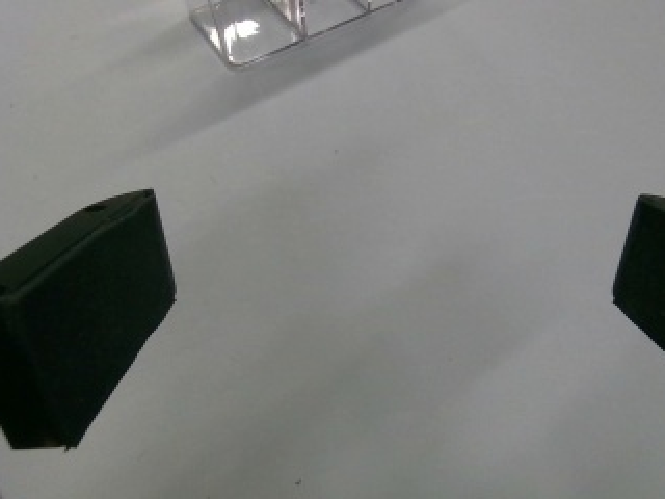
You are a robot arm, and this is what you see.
the organizer at 271,23 vs point 267,184 closest	Point 267,184.
distance camera to point 271,63	23.7 centimetres.
sensor-to-point 622,44 distance	23.4 centimetres.
point 348,267 depth (from camera)	17.8 centimetres.
